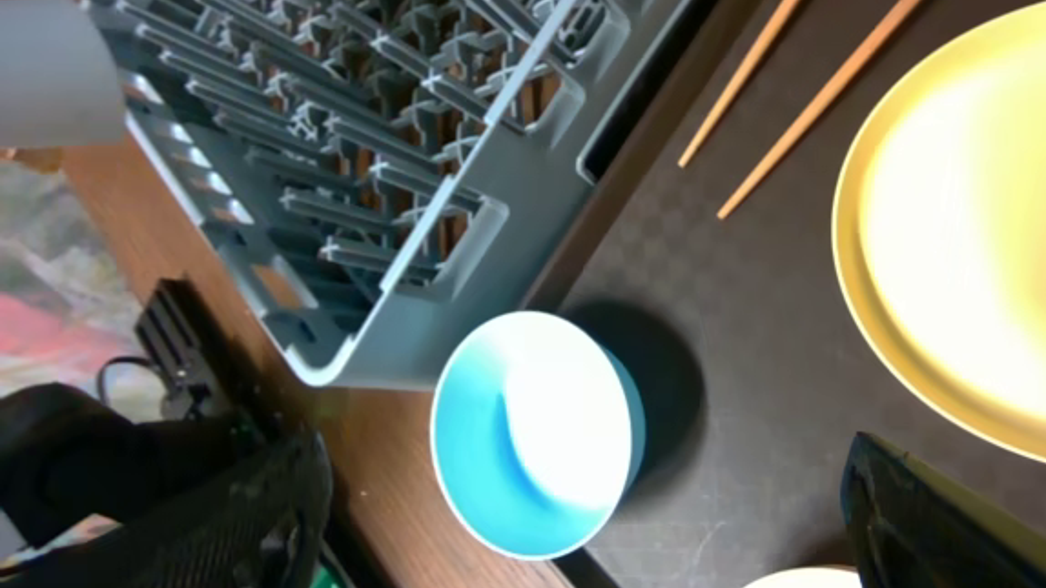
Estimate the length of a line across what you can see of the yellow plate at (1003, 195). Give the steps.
Actual size ≈ 17.3 cm
Opposite edges: (999, 19), (999, 443)
Apparent size = 443 - 19 = 424 px
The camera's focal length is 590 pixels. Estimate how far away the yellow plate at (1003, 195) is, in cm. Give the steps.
Depth = focal length × actual size / apparent size = 590 × 17.3 / 424 = 24.1 cm
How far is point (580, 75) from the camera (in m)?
0.285
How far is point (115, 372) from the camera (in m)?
0.541
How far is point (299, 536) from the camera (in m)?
0.081
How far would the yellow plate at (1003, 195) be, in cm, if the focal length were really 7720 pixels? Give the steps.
Depth = focal length × actual size / apparent size = 7720 × 17.3 / 424 = 315.0 cm
